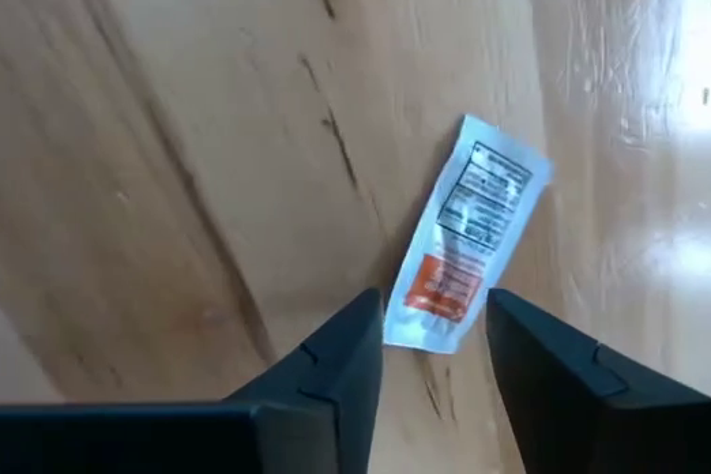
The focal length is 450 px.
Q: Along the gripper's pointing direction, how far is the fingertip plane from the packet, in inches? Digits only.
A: 0.7
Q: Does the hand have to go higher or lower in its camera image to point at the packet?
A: up
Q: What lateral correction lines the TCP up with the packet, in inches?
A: 0.3 right
